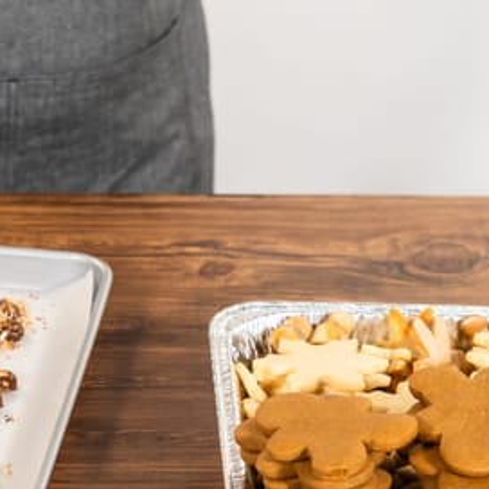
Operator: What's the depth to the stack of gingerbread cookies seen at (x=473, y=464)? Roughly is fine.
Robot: 134 cm.
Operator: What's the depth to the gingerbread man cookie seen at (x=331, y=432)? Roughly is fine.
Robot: 137 cm.
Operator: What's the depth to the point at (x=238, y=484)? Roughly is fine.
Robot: 142 cm.
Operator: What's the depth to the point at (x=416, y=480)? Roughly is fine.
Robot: 141 cm.
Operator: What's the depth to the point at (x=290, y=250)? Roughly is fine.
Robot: 180 cm.
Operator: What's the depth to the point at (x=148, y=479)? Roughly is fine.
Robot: 154 cm.
